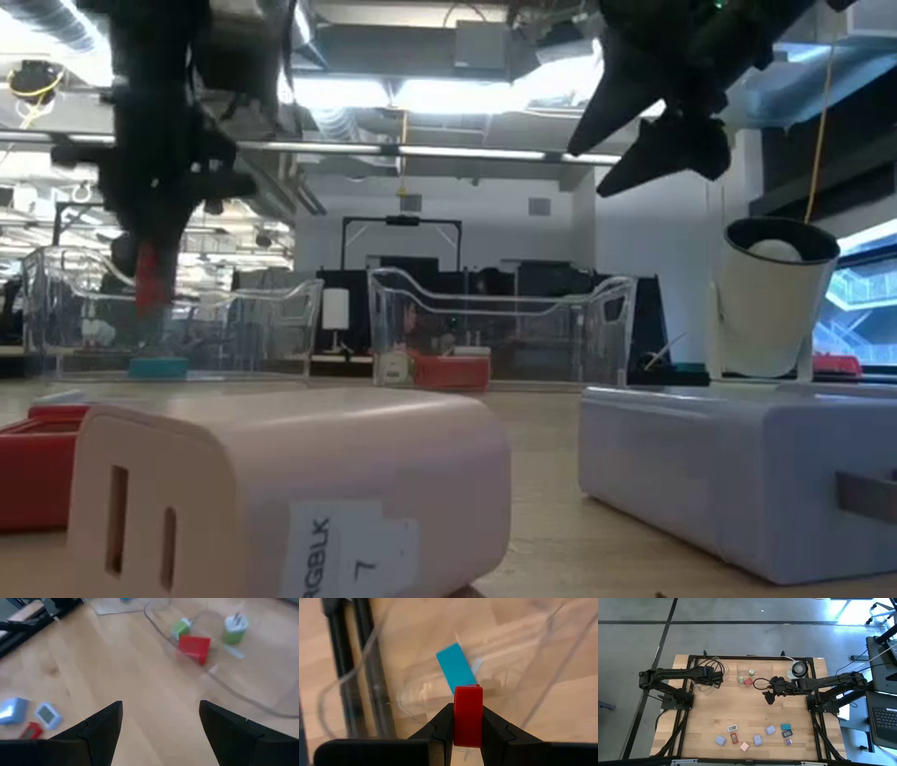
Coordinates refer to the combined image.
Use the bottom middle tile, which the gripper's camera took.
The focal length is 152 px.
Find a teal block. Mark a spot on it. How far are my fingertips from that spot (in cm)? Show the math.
Where the fingertips would meet: at (464, 709), depth ≈ 11.0 cm
Teal block: at (455, 668), depth ≈ 20.5 cm
Forward = object depth − fingertip depth = 20.5 − 11.0 = 9.5 cm
Right of the fingertips ≈ -0.2 cm
Down from the fingertips ≈ -4.0 cm
Distance = √(forward² + right² + down²) = √(9.5² + (-0.2)² + (-4.0)²) = 10.3 cm
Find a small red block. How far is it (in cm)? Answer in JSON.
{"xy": [468, 703], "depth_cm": 8.6}
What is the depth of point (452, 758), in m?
0.219
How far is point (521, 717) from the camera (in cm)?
20.0
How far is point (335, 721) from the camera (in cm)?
25.9
